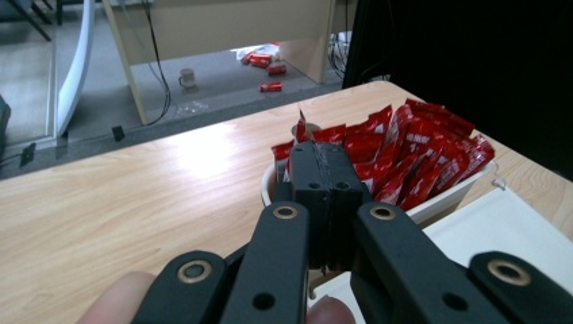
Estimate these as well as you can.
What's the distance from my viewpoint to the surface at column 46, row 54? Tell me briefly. Maybe 229.9 cm.
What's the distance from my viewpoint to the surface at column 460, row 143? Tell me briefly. Maybe 20.1 cm.
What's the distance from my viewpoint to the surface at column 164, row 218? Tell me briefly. Maybe 32.6 cm.
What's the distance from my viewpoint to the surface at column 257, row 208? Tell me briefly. Maybe 34.0 cm.
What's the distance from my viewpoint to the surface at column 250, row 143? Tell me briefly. Maybe 43.1 cm.
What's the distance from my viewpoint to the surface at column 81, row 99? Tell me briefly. Maybe 177.5 cm.
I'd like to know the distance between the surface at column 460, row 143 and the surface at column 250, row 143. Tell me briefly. I'd say 28.8 cm.
